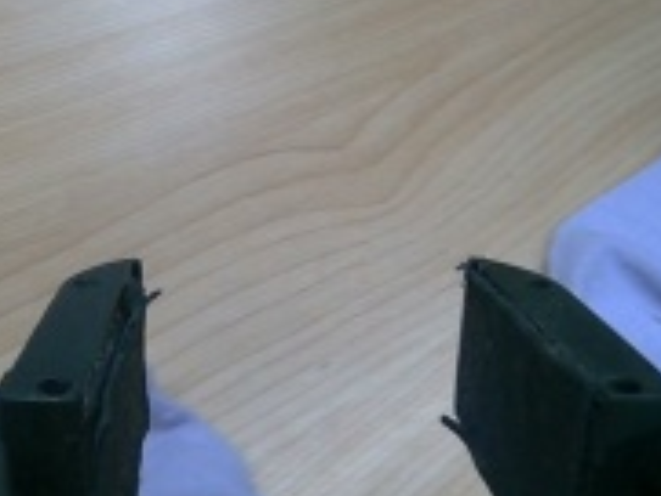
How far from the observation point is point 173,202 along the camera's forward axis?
236mm

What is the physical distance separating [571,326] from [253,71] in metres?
0.210

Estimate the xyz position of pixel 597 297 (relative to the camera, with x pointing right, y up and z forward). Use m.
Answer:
(0.074, -0.014, 0.235)

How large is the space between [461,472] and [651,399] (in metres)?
0.132

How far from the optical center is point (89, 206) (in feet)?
0.751

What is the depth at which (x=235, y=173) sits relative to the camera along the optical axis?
0.247 m

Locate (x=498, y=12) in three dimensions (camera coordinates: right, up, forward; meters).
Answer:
(0.063, 0.091, 0.322)

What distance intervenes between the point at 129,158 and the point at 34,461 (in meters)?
0.184

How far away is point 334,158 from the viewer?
0.258 meters

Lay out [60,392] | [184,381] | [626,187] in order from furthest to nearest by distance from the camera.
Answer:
[626,187] → [184,381] → [60,392]

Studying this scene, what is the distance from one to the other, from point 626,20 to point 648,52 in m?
0.020

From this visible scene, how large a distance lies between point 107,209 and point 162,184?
1.9 centimetres

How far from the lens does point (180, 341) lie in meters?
0.207

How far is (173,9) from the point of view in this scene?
11.52 inches

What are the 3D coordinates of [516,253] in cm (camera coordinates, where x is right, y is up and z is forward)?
(5.4, -0.2, 24.7)

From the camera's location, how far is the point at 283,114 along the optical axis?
267 mm

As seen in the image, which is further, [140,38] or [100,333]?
[140,38]

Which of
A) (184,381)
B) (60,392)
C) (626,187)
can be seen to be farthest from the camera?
(626,187)

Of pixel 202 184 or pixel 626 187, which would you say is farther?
pixel 626 187

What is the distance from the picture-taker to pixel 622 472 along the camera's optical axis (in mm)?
76

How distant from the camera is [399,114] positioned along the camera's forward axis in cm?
27.6

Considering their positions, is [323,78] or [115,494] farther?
[323,78]
